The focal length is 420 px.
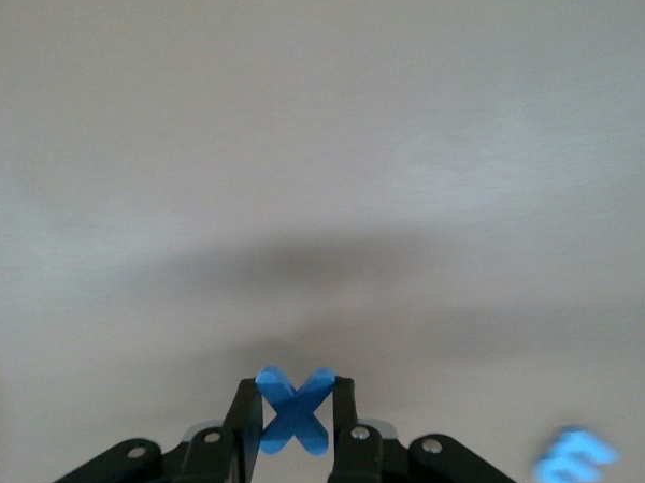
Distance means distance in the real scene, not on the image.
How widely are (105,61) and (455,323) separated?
25.9cm

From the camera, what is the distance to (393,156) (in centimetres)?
23.1

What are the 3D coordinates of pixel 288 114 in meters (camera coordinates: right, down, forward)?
(-0.019, -0.072, 0.238)

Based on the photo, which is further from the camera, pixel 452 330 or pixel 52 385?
pixel 52 385

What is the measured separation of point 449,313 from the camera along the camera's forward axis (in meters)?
0.233

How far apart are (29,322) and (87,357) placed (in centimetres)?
4.7

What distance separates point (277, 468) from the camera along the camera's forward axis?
25.3cm

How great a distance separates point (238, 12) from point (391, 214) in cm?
14.4

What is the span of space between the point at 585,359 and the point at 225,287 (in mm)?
207

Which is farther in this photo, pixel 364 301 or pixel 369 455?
pixel 364 301

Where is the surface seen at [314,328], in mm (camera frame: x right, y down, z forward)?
(-5, 52, 244)

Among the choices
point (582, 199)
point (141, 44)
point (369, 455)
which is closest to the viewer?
point (369, 455)

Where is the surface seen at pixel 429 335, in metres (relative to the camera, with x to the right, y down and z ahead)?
(0.061, 0.054, 0.236)

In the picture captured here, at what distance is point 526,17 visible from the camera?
8.46 inches

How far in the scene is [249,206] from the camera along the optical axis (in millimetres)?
245

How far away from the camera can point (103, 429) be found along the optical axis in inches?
10.65

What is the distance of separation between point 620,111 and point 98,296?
31.8cm

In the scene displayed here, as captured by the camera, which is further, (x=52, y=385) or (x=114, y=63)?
(x=52, y=385)

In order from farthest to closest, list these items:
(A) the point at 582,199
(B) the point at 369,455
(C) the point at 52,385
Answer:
(C) the point at 52,385 > (A) the point at 582,199 > (B) the point at 369,455

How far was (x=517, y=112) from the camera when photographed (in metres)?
0.220

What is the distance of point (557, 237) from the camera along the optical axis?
222mm

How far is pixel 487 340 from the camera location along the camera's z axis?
0.758 feet

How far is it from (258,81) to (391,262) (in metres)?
0.128
